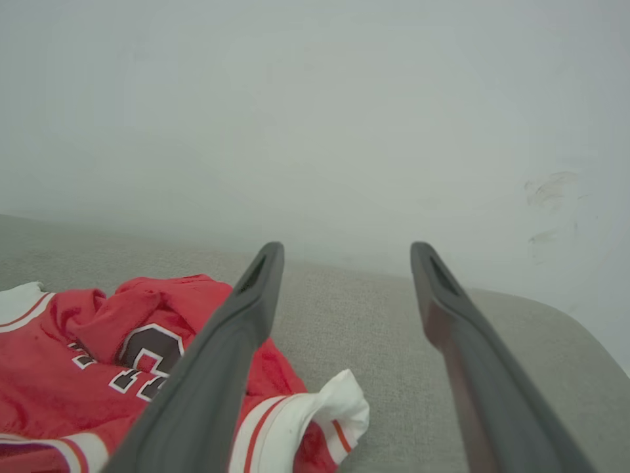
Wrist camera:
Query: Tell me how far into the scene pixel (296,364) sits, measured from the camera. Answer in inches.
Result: 11.2 in.
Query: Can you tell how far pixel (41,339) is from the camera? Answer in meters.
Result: 0.240 m.
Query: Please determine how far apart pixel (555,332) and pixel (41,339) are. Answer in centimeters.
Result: 50.9 cm.
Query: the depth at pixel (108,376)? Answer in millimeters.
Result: 222 mm.
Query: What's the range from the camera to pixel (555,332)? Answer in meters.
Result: 0.361 m.
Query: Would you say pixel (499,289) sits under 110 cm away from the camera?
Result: Yes.
